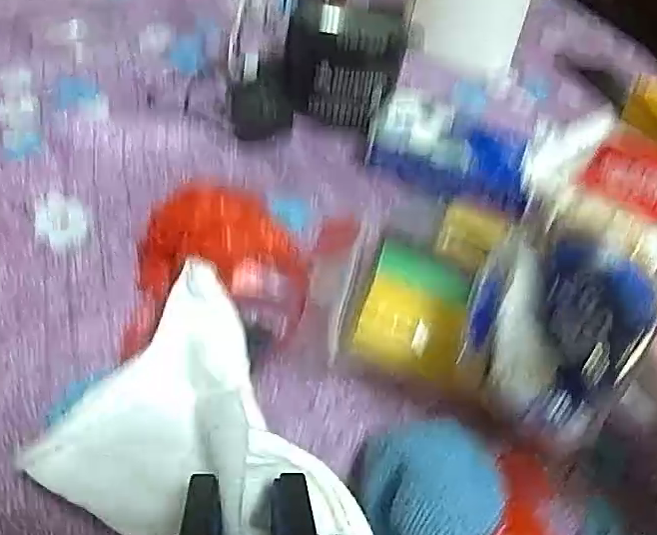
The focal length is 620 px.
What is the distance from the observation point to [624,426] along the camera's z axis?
7.64 inches

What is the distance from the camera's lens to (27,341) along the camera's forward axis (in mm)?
166

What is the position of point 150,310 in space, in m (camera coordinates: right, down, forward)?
(-0.052, 0.012, 0.174)

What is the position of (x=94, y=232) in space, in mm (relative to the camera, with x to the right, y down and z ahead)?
(-82, -14, 208)

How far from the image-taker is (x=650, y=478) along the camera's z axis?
0.180m

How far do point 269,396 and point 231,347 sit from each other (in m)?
0.034

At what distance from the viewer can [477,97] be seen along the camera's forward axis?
0.344 metres

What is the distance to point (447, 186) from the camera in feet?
0.848

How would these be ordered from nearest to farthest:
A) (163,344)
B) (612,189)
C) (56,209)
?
1. (163,344)
2. (56,209)
3. (612,189)

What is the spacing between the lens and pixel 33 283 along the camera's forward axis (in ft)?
0.601

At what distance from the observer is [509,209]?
25.4cm

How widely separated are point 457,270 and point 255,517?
112mm

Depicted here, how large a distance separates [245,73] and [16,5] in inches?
8.06

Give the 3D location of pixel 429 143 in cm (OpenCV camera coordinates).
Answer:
(4.3, -5.3, 25.6)

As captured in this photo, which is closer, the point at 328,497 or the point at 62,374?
the point at 328,497

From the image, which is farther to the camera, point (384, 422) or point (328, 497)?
point (384, 422)

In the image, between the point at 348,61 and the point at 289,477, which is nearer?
the point at 289,477

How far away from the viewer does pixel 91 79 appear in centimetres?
29.3

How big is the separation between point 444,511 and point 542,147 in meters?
0.232

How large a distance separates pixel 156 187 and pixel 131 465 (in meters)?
0.137

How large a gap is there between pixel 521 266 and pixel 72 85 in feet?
0.778

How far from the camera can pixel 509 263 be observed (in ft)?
0.545

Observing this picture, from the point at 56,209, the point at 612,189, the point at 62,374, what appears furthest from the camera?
the point at 612,189
